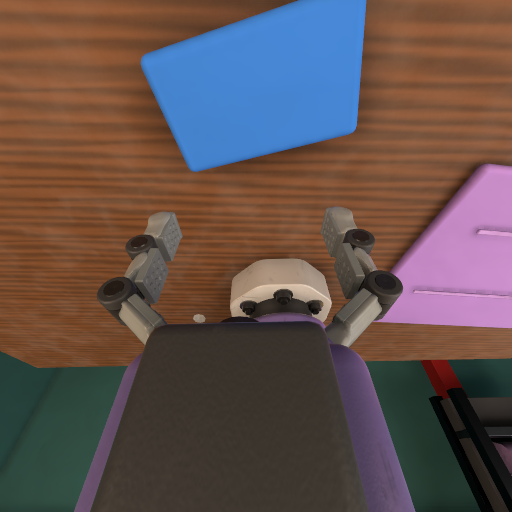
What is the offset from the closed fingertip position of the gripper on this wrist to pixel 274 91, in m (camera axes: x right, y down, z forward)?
(0.015, -0.087, 0.017)

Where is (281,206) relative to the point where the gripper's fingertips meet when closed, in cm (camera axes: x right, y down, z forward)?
(3.1, -3.5, 12.1)

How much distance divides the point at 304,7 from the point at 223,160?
0.096 meters

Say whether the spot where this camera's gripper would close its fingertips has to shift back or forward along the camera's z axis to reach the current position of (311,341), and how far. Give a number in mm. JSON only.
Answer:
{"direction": "back", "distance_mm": 92}

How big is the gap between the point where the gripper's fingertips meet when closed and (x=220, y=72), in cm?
9.6

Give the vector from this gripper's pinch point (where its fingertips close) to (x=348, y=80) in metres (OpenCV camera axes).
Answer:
(0.062, -0.091, 0.013)

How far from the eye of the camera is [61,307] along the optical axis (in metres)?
0.398

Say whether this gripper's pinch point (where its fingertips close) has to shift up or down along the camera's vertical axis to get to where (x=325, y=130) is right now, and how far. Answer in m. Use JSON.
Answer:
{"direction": "up", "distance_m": 0.071}

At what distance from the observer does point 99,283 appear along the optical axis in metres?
0.348

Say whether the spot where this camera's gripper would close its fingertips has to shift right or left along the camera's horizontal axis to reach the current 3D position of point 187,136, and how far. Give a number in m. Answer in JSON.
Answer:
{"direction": "left", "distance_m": 0.047}

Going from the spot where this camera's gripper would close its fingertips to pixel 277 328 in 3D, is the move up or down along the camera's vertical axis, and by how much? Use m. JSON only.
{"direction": "down", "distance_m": 0.032}

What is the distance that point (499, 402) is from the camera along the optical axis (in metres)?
1.018

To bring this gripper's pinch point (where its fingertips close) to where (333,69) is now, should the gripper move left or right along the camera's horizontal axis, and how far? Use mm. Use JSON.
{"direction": "right", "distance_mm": 51}

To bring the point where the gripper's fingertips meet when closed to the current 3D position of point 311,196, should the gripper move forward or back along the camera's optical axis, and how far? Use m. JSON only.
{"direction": "forward", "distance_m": 0.112}

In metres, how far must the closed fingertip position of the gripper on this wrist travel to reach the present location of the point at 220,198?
0.125

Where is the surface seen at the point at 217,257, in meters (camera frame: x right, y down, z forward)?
(-0.053, 0.002, 0.309)

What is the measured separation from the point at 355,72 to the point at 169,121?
125mm

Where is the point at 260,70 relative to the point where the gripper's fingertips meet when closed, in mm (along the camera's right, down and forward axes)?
(6, -94, 9)

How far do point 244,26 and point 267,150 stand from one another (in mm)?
69

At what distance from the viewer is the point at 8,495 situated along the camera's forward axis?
115.4 centimetres
